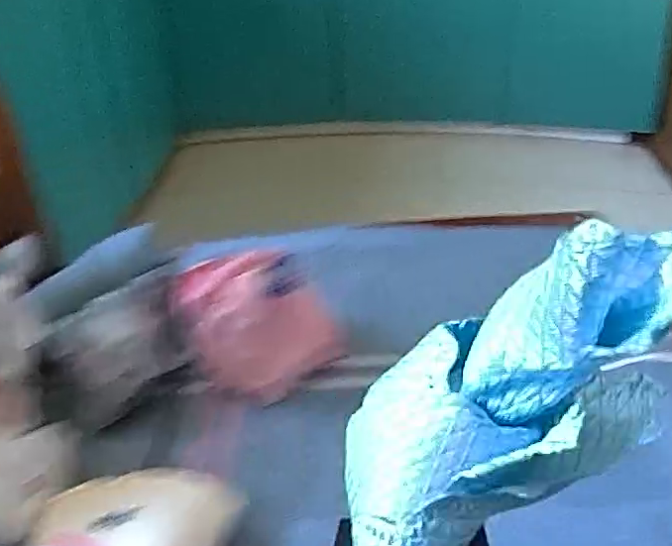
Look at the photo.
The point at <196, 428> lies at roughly 28.5 cm from the camera.
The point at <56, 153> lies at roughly 99.6 cm from the camera.
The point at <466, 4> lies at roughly 135.6 cm from the camera.
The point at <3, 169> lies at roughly 33.5 cm from the camera.
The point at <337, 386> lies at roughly 29.6 cm from the camera.
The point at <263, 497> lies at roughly 24.9 cm from the camera.
